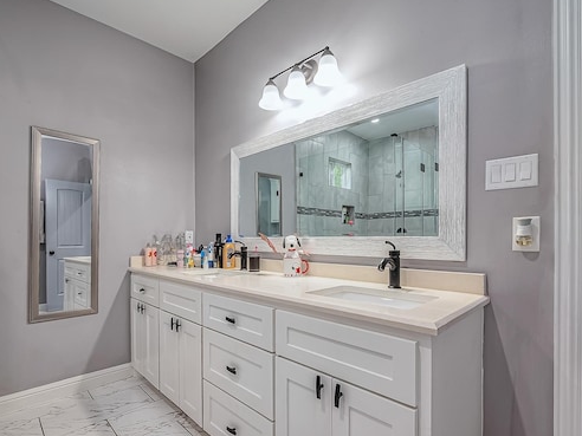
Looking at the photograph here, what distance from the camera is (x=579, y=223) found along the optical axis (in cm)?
106

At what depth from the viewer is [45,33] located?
222 cm

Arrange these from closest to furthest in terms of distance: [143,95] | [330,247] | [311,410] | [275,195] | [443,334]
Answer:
[443,334] < [311,410] < [330,247] < [275,195] < [143,95]

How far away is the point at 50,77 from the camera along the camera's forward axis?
223 centimetres

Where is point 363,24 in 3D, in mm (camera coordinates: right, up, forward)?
(381, 1013, 1685)

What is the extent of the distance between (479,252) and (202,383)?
145 centimetres

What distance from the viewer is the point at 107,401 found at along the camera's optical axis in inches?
85.5

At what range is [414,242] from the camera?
1.46 m

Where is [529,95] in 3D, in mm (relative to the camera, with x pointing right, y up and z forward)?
(869, 448, 1167)

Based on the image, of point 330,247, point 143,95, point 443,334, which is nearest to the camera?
point 443,334

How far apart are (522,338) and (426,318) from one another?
21.8 inches

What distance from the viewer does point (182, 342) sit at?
184 centimetres

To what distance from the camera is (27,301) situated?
6.93ft

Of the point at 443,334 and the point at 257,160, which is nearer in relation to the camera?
the point at 443,334

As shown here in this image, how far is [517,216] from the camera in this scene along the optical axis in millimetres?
1181

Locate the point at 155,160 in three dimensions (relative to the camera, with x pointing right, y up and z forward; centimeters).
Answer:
(-113, 49, 273)

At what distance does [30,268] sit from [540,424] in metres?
2.77

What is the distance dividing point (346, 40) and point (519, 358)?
1684mm

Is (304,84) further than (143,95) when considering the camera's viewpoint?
No

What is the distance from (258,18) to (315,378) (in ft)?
7.71

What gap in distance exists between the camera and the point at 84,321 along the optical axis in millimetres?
2352

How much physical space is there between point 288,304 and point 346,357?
11.4 inches

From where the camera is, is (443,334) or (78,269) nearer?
(443,334)
